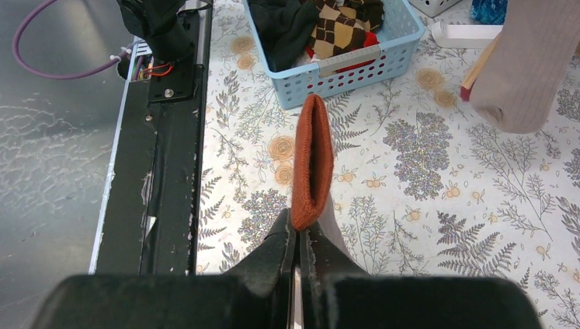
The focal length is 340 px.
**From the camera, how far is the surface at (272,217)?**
42.2 cm

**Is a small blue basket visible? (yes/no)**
yes

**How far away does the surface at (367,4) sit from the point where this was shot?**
52.3 cm

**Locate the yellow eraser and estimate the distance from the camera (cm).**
not in view

